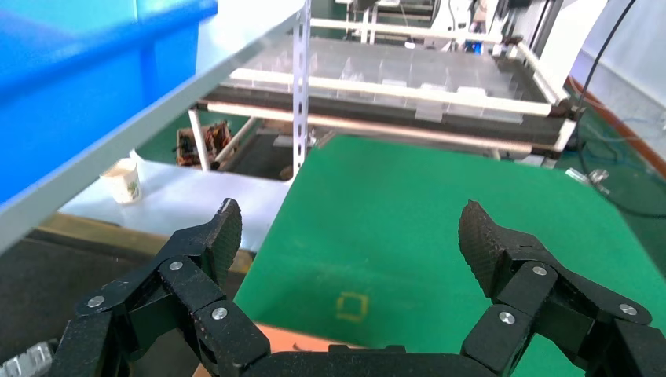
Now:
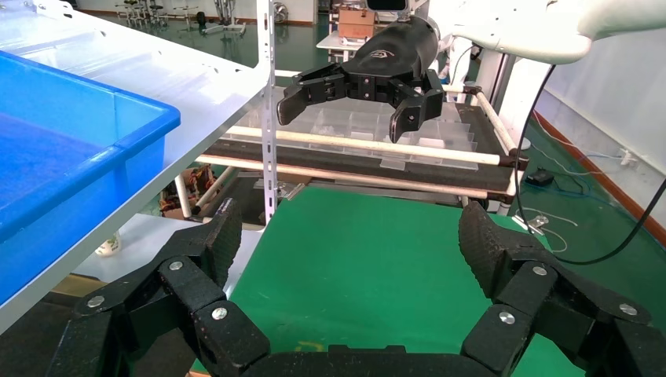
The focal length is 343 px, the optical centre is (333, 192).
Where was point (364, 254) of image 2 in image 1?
[406, 204]
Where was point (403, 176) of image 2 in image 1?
[440, 127]
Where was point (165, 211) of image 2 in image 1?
[183, 166]
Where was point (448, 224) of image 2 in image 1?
[492, 177]
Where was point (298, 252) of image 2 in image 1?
[333, 200]
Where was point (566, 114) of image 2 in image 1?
[603, 75]
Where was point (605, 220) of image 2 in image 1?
[639, 188]
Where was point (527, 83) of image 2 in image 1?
[575, 30]
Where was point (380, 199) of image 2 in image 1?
[419, 149]
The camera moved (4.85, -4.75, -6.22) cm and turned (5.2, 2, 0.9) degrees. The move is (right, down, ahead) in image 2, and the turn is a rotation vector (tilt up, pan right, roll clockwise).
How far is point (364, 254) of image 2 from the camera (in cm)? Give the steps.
In image 1: (406, 204)
Lens distortion: small
Without the rotation = (406, 204) rotated by (-5.2, -2, -0.9) degrees = (394, 234)
Shift in x = 394 - 364 = 30 px
Pixels from centre = 394 - 333 = 61 px
Depth = (focal length × move right - pixels from centre × move ahead) / shift = (343 × 4.85 - 61 × (-6.22)) / 30 = (1663.55 - (-379.42)) / 30 = 2042.97 / 30 = 68.1 cm
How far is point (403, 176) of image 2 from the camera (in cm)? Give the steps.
In image 1: (440, 127)
Lens distortion: small
Without the rotation = (440, 127) rotated by (-5.2, -2, -0.9) degrees = (425, 158)
Shift in x = 425 - 403 = 22 px
Pixels from centre = 425 - 333 = 92 px
Depth = (focal length × move right - pixels from centre × move ahead) / shift = (343 × 4.85 - 92 × (-6.22)) / 22 = (1663.55 - (-572.24)) / 22 = 2235.79 / 22 = 101.6 cm
